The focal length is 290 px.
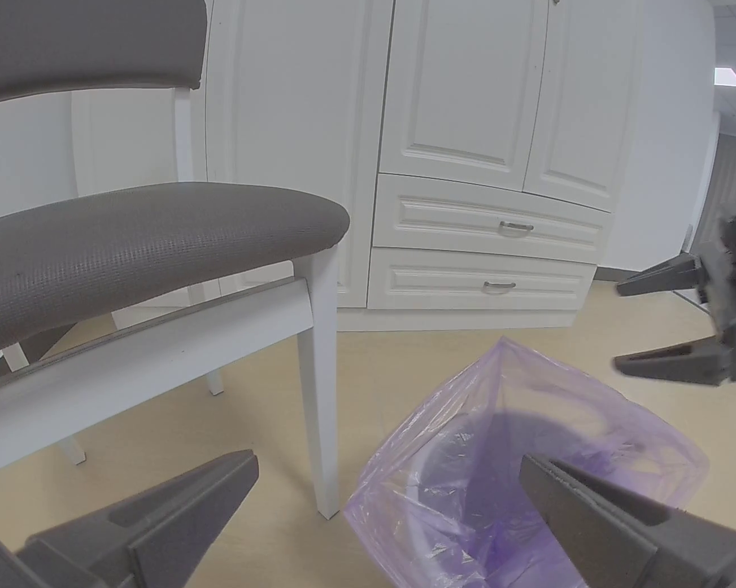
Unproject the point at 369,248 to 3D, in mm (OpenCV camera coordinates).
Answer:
(2, -118, 745)

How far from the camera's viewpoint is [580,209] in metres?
0.748

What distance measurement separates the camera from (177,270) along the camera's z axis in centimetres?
11.8

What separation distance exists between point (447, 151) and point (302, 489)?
770 millimetres

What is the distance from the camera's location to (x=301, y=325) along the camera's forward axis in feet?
0.714

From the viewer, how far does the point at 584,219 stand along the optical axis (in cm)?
76.4

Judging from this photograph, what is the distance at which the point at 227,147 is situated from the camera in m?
0.598

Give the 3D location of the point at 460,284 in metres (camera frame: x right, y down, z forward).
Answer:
(0.266, -0.030, 0.824)

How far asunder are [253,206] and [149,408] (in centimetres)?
61.7

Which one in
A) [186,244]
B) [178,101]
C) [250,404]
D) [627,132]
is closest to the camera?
[186,244]

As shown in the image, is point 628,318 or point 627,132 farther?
point 628,318

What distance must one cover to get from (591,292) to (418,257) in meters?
1.209

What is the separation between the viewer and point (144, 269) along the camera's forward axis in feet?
0.349

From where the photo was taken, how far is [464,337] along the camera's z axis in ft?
2.865

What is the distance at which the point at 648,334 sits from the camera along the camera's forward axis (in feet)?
3.115

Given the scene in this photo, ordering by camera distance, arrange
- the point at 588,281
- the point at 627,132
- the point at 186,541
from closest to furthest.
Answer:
the point at 186,541 → the point at 627,132 → the point at 588,281

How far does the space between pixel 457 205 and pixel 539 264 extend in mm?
345

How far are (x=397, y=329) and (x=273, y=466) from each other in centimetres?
53.8

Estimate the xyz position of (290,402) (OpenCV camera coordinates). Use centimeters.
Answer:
(-16.9, 22.9, 59.3)

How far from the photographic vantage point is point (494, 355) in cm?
27.1

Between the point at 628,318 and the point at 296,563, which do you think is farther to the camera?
the point at 628,318

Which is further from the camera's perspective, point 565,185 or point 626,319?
point 626,319

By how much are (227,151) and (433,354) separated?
0.727 meters
